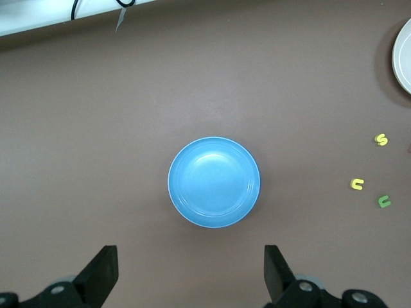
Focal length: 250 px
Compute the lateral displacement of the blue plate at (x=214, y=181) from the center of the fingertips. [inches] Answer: Right by 1.0 inches
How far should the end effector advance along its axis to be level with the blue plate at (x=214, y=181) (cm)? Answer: 38.7 centimeters
